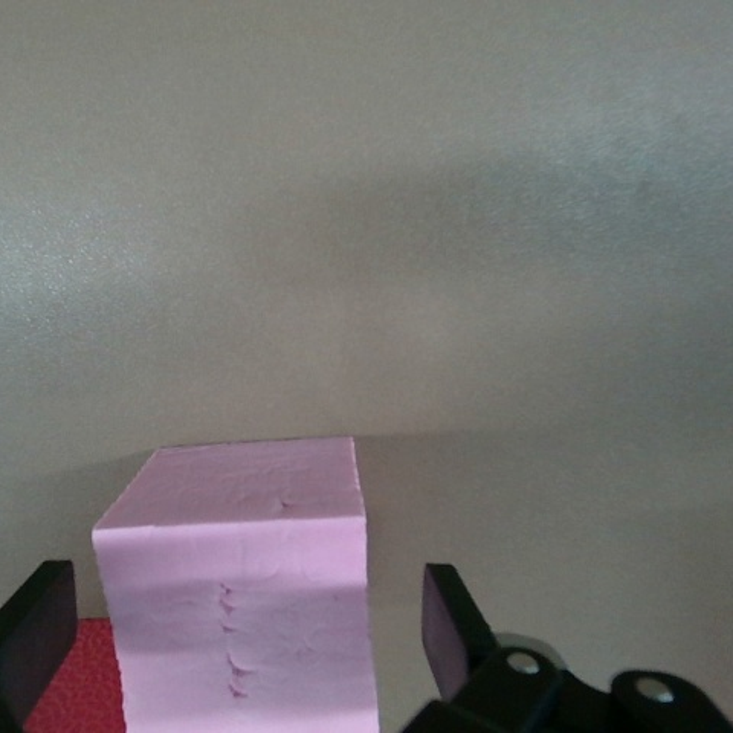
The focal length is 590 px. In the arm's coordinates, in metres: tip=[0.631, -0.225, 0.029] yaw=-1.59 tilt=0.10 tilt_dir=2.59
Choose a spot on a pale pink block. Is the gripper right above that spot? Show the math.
Pale pink block: at (231, 545)
Where the gripper would land: (248, 596)
Offset right in the picture: about -0.001 m
Offset up in the picture: about 0.027 m
Picture right, in the arm's axes = (cos(yaw), sin(yaw)) = (cos(-1.59), sin(-1.59)) = (-0.019, -1.000)
Picture up, in the arm's axes = (-sin(yaw), cos(yaw)) = (1.000, -0.019)
Move = offset right * picture right + offset up * picture up = -0.001 * (-0.019, -1.000) + 0.027 * (1.000, -0.019) = (0.027, 0.000) m
New position = tip + move = (0.631, -0.225) + (0.027, 0.000) = (0.658, -0.225) m
Distance to move = sqrt(0.027^2 + 0.000^2) = 0.027 m
Lined up (within 0.02 m)? 0.027 >= 0.02, so no
